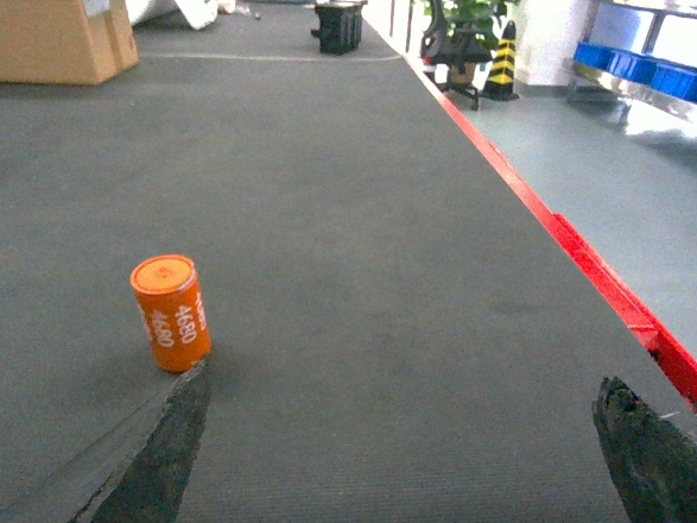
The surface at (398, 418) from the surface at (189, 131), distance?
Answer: I get 68.9 centimeters.
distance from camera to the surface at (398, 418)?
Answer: Somewhere near 33.9 centimeters.
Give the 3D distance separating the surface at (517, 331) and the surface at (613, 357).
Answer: Straight line: 8.0 centimeters.
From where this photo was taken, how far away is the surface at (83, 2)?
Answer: About 100.5 centimeters from the camera.
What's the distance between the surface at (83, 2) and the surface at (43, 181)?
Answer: Around 57.6 centimeters.
